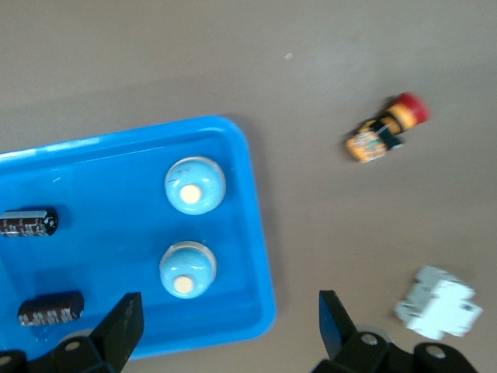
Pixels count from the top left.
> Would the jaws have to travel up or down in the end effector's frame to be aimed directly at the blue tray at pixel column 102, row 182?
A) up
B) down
A) up
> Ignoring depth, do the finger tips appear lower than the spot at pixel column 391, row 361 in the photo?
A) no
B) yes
A) no
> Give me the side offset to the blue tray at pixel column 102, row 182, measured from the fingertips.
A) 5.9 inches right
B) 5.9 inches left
B) 5.9 inches left
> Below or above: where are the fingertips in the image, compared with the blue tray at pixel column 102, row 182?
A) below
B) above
A) below
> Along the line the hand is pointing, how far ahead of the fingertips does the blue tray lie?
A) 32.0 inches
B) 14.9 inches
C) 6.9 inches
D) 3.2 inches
C) 6.9 inches
